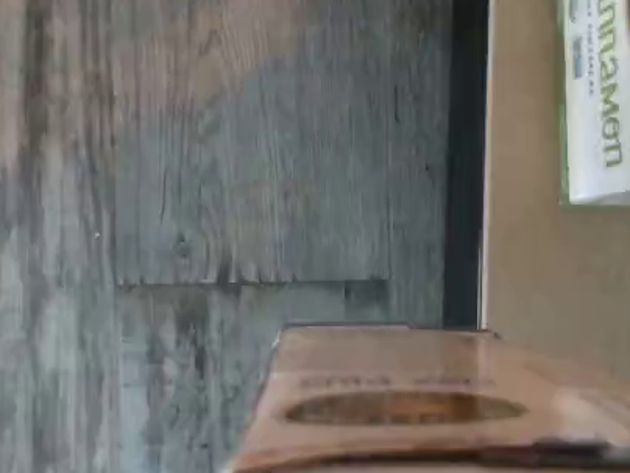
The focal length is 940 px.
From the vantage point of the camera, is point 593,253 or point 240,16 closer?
point 593,253

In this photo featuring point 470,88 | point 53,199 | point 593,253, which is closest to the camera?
point 593,253

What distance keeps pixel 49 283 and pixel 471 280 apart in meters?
0.198

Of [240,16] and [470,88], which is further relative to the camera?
[240,16]

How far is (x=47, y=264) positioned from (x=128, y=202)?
4.9 cm

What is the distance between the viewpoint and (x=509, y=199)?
0.383 meters

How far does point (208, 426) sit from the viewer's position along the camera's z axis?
1.463 feet

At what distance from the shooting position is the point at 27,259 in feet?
1.452

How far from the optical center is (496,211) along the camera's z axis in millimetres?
383

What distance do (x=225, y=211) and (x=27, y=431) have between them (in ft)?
0.465

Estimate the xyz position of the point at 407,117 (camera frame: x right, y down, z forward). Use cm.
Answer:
(4.5, -5.7, 46.2)

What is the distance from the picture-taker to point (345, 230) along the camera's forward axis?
457 mm

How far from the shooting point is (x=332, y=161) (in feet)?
1.502

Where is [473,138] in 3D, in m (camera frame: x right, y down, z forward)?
(0.067, -0.041, 0.406)

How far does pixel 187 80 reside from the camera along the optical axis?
454 mm

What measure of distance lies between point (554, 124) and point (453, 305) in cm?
9.7

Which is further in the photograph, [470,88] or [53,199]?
[53,199]

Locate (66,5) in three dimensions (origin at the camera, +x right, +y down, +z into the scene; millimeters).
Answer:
(-118, -109, 451)

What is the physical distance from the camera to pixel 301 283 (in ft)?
1.487

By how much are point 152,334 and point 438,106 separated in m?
0.177

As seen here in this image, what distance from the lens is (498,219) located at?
1.256 ft

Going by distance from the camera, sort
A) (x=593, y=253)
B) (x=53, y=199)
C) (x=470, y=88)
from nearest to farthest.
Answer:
(x=593, y=253), (x=470, y=88), (x=53, y=199)

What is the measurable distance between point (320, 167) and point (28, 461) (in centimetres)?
19.9
